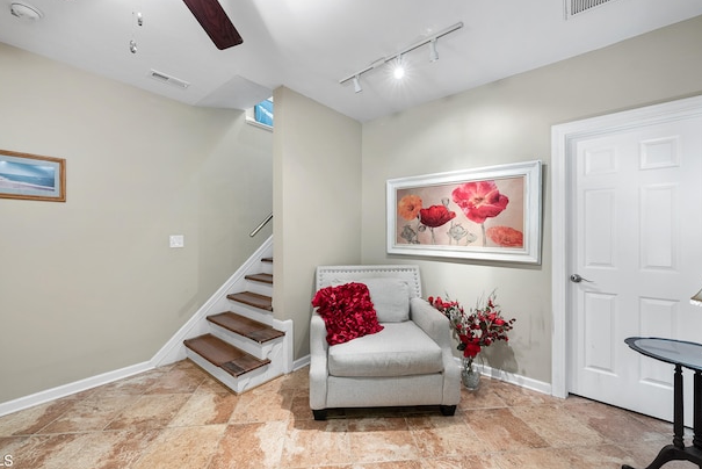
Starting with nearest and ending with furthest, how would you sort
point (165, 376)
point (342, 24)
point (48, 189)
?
point (342, 24) → point (48, 189) → point (165, 376)

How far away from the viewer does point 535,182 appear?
7.10 feet

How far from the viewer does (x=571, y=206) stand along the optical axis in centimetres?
212

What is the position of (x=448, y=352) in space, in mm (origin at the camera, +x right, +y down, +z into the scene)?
(663, 801, 1931)

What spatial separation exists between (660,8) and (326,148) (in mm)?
2352

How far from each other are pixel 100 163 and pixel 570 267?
3.78 meters

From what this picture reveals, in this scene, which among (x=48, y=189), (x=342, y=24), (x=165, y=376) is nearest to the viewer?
(x=342, y=24)

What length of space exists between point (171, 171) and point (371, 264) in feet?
7.32

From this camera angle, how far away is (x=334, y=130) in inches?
114

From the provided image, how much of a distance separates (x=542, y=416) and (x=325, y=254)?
2048 millimetres

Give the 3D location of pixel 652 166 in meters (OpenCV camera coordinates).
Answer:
(1.94, -0.44, 1.85)

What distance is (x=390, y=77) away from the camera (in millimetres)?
2313

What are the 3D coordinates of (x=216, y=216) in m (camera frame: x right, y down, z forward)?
(-1.45, -0.19, 2.99)

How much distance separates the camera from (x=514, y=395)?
2142mm

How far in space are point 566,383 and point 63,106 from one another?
4308mm

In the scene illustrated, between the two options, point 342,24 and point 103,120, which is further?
point 103,120

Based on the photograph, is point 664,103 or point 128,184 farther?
point 128,184

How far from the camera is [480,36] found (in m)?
1.83

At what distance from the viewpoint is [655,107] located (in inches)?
70.6

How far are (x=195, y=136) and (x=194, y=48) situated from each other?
105 centimetres

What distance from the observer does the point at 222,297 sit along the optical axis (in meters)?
3.01

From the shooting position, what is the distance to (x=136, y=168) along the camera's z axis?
7.99 feet

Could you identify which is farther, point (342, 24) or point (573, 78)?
point (573, 78)
